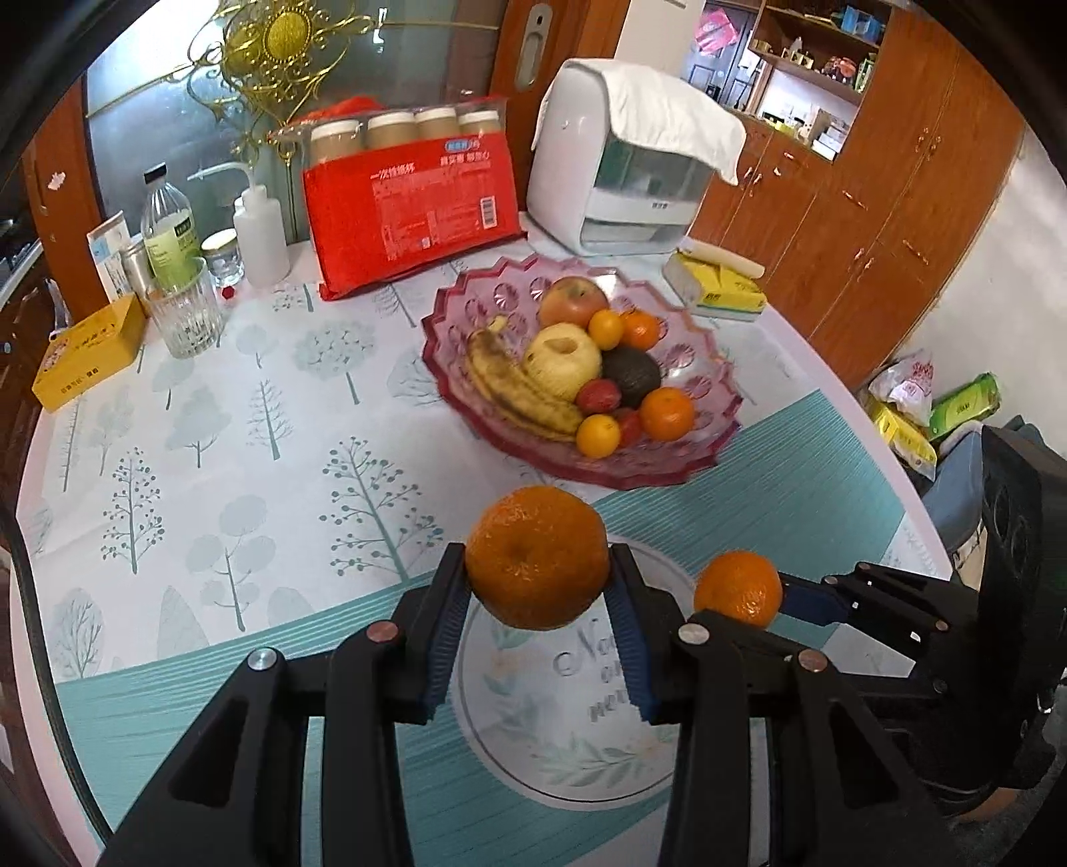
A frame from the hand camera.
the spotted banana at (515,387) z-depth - 30 cm
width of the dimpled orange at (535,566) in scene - 4 cm
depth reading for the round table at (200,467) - 27 cm
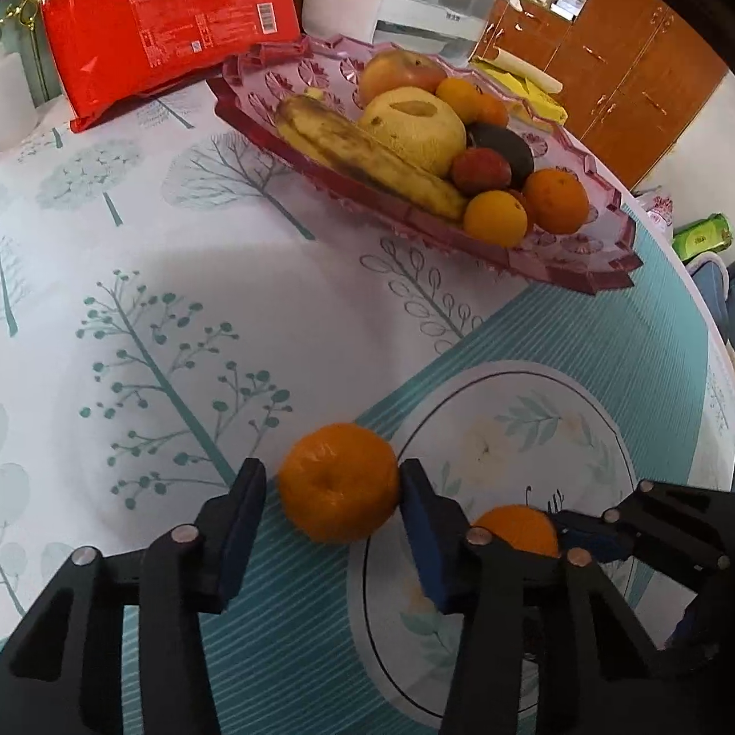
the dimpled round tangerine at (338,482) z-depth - 10 cm
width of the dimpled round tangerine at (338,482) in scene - 4 cm
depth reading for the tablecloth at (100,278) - 15 cm
